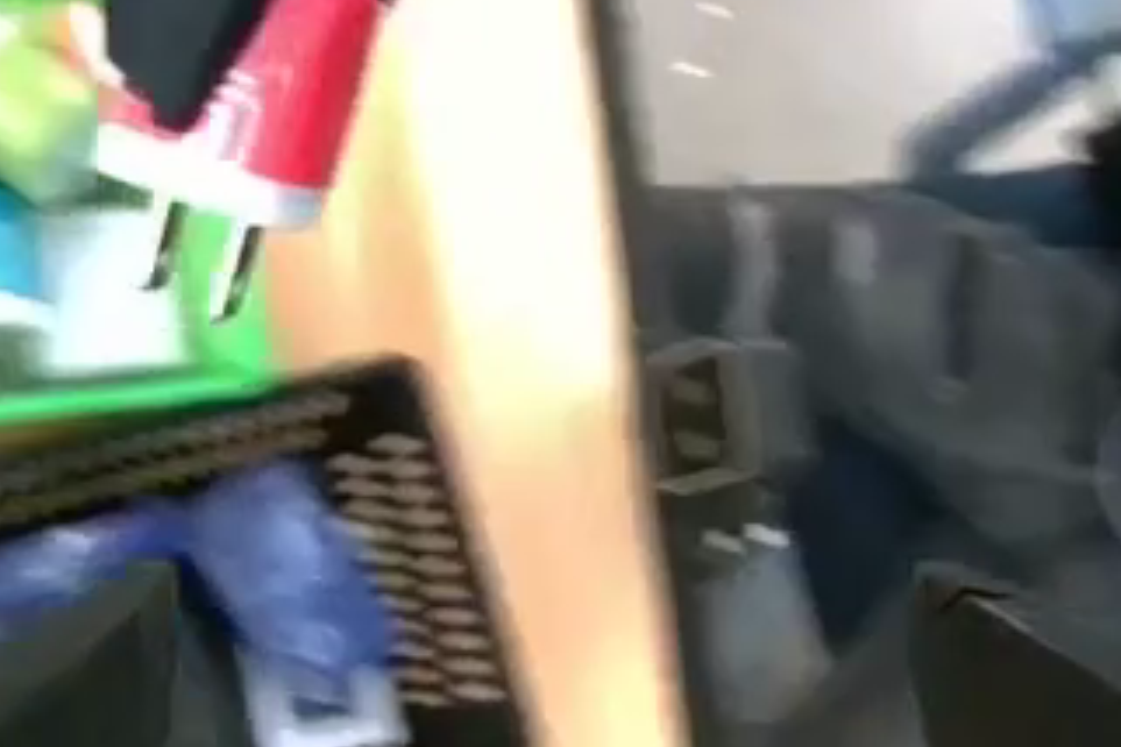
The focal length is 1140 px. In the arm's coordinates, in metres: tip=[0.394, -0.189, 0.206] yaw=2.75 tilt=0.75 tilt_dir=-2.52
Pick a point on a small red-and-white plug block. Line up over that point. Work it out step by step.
Small red-and-white plug block: at (242, 169)
Going straight down, the gripper lands at: (123, 679)
Gap right in the picture ≈ -0.023 m, ignoring height (the point only appears right of the landing spot because of the viewpoint)
Gap up in the picture ≈ 0.056 m
Picture right, in the arm's axes = (cos(yaw), sin(yaw)) = (cos(2.75), sin(2.75)) = (-0.924, 0.382)
Picture up, in the arm's axes = (-sin(yaw), cos(yaw)) = (-0.382, -0.924)
Move = gap right * picture right + gap up * picture up = -0.023 * (-0.924, 0.382) + 0.056 * (-0.382, -0.924) = (0.000, -0.061) m
New position = tip + move = (0.394, -0.189) + (0.000, -0.061) = (0.394, -0.250) m
Distance to move = sqrt(0.000^2 + (-0.061)^2) = 0.061 m
Lined up to begin with (within 0.02 m)? 0.061 >= 0.02, so no
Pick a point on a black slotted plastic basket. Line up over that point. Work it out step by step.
Black slotted plastic basket: at (343, 420)
Going straight down, the gripper lands at: (123, 679)
Gap right in the picture ≈ 0.046 m
Gap up in the picture ≈ 0.067 m
Picture right, in the arm's axes = (cos(yaw), sin(yaw)) = (cos(2.75), sin(2.75)) = (-0.924, 0.382)
Picture up, in the arm's axes = (-sin(yaw), cos(yaw)) = (-0.382, -0.924)
Move = gap right * picture right + gap up * picture up = 0.046 * (-0.924, 0.382) + 0.067 * (-0.382, -0.924) = (-0.068, -0.044) m
New position = tip + move = (0.394, -0.189) + (-0.068, -0.044) = (0.326, -0.233) m
Distance to move = sqrt((-0.068)^2 + (-0.044)^2) = 0.081 m
Lined up to begin with (within 0.02 m)? 0.081 >= 0.02, so no
